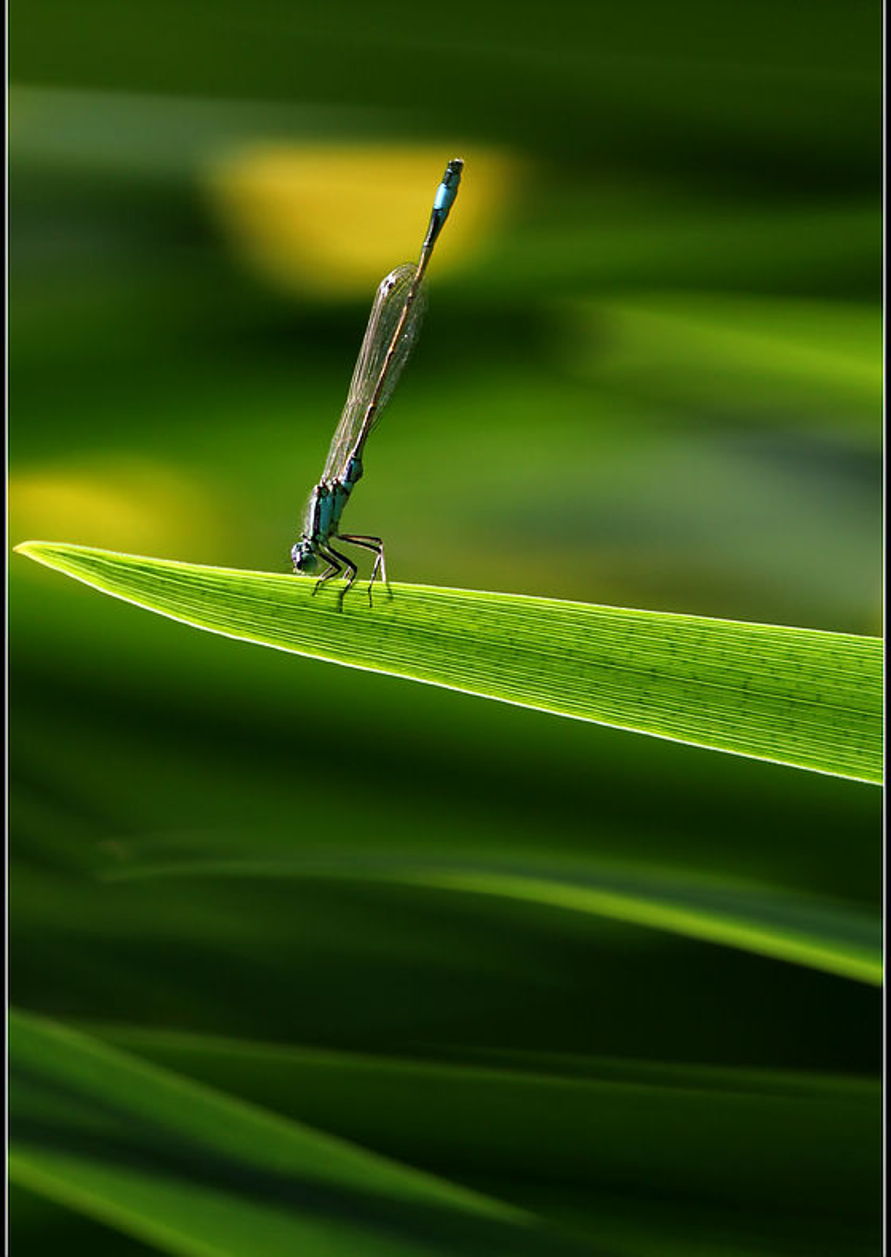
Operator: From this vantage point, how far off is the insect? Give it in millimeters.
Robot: 79 mm.
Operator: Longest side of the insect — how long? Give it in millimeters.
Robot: 32 mm.
